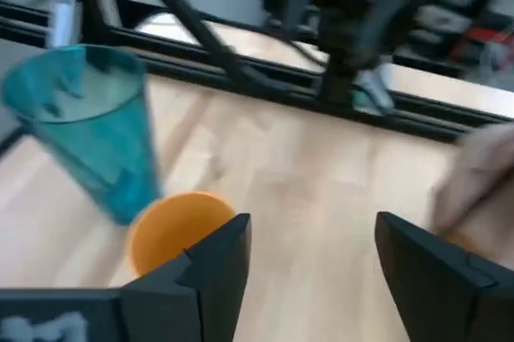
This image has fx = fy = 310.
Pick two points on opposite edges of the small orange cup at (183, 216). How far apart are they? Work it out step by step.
Physical size: about 6.7 cm
Opposite edges: (127, 254), (216, 195)
Size in the image = sqrt((216 - 127)^2 + (254 - 195)^2) = 107 px
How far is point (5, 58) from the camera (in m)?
0.43
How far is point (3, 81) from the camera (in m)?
0.20
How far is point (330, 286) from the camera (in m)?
0.29
